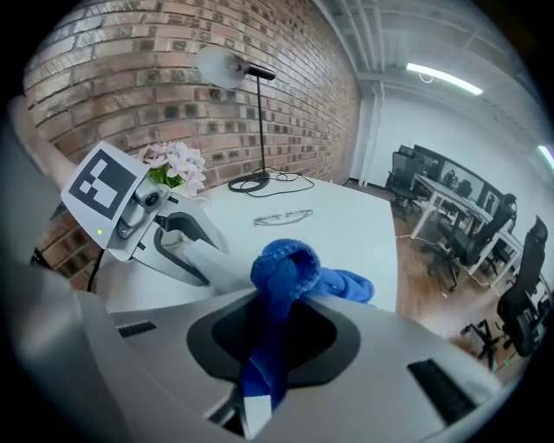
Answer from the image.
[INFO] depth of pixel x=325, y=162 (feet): 4.5
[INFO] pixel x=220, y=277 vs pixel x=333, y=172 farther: pixel x=333, y=172
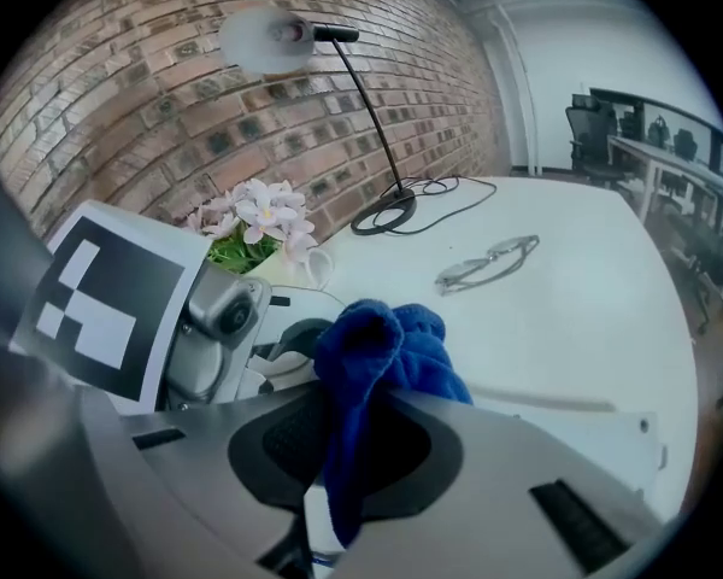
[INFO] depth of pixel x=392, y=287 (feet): 0.7
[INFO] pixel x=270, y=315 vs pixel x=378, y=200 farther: pixel x=378, y=200
